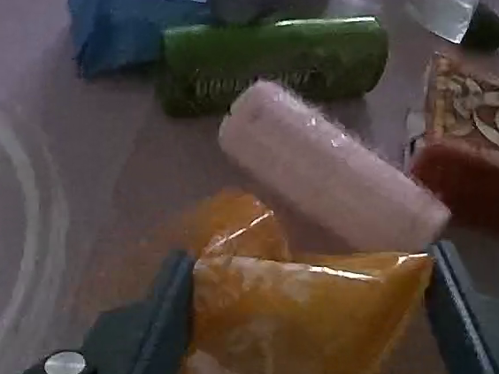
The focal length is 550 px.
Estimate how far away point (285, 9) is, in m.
0.197
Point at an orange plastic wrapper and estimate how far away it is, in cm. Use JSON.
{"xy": [287, 339], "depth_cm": 10.7}
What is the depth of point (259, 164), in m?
0.169
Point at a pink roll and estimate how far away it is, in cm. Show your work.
Location: (277, 139)
Endpoints: (304, 213), (357, 140)
Size in the image = sqrt((357 - 304)**2 + (213 - 140)**2) = 90 px
True size ~ 2.7 cm
Distance from the camera = focal length * true size / size in the image = 550 * 2.7 / 90 = 16.5 cm
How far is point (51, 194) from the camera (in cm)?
15.5
